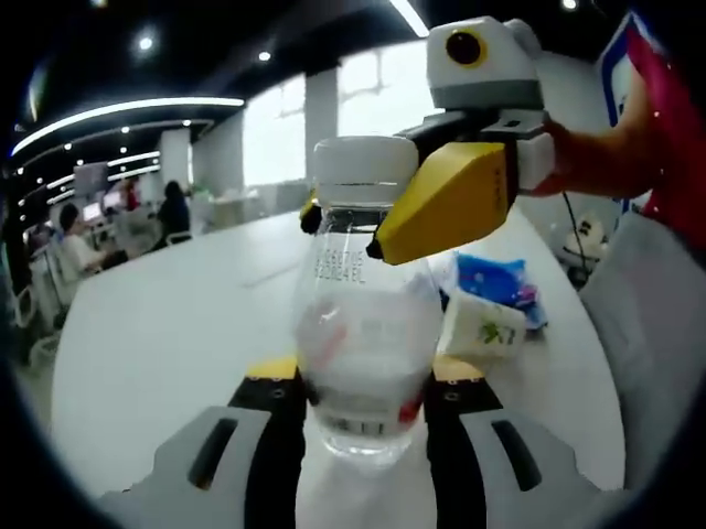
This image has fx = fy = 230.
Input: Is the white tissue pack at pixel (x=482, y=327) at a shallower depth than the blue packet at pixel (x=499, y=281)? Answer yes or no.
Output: Yes.
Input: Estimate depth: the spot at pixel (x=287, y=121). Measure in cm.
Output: 311.1cm.
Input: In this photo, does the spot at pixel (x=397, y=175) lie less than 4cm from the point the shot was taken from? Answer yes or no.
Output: No.
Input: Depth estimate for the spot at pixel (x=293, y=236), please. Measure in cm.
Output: 72.1cm.
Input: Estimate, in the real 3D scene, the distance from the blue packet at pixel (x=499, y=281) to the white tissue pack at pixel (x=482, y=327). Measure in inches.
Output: 4.9in.
